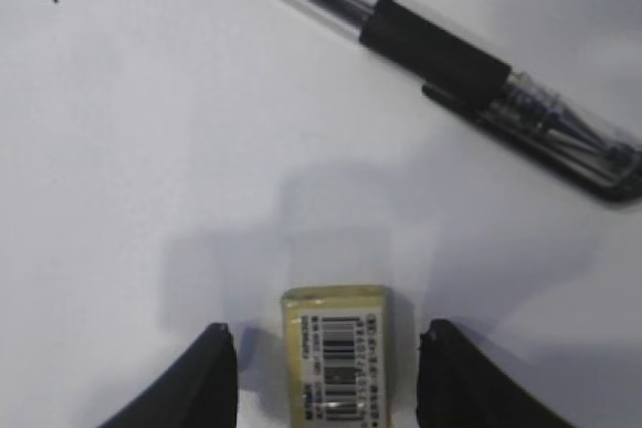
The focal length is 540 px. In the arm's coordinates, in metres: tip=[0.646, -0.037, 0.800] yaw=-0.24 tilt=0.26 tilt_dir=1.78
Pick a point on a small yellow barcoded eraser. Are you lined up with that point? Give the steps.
Small yellow barcoded eraser: pixel (338, 380)
Spot straight below the gripper: (324, 337)
Gap right in the picture ≈ 0.004 m
Gap up in the picture ≈ -0.006 m
Picture right, in the arm's axes = (cos(yaw), sin(yaw)) = (cos(-0.24), sin(-0.24)) = (0.971, -0.238)
Picture up, in the arm's axes = (-sin(yaw), cos(yaw)) = (0.238, 0.971)
Move = gap right × picture right + gap up × picture up = 0.004 × (0.971, -0.238) + (-0.006) × (0.238, 0.971) = (0.002, -0.007) m
Target = tip + move = (0.646, -0.037) + (0.002, -0.007) = (0.648, -0.044) m
Distance to move = √(0.002² + (-0.007)²) = 0.007 m
Lined up (within 0.02 m)? 0.007 < 0.02, so yes
